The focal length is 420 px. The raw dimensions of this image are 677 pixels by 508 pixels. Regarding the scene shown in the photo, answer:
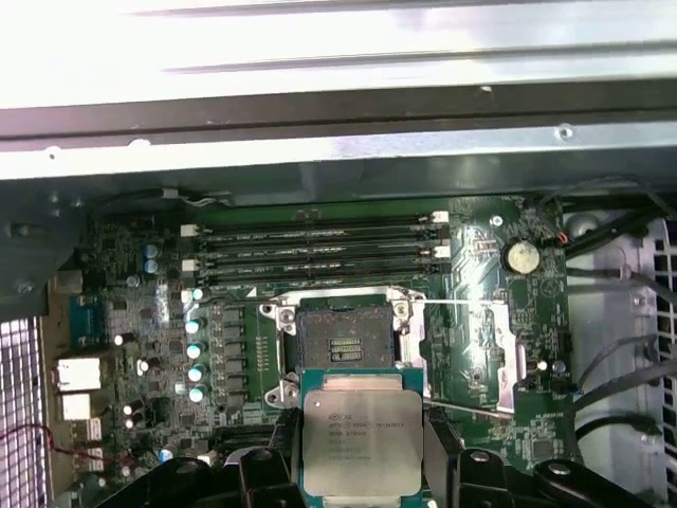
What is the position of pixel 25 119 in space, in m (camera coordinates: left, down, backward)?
(0.082, -0.037, -0.109)

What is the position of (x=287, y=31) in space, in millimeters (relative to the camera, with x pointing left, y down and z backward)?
(33, -153, -279)

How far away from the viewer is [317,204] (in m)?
0.261

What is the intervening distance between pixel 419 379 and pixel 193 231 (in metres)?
0.155

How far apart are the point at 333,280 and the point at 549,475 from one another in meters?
0.172

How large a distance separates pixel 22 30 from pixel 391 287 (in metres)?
0.294

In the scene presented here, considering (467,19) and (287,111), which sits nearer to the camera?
(287,111)

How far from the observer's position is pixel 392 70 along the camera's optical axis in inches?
11.01

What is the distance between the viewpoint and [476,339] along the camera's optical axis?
0.265m

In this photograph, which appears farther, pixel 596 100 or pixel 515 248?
pixel 515 248

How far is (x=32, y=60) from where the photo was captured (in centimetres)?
27.3

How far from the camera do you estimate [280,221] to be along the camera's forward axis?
25.9 centimetres

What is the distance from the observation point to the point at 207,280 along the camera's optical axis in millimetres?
256

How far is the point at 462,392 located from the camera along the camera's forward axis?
26.4 cm

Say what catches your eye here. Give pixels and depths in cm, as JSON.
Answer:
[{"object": "cpu", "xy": [362, 438], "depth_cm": 15.0}, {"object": "open socket", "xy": [346, 343], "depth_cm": 26.0}]

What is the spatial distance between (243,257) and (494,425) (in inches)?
7.49

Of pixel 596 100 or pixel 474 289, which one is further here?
pixel 474 289

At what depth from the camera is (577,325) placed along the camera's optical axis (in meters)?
0.281
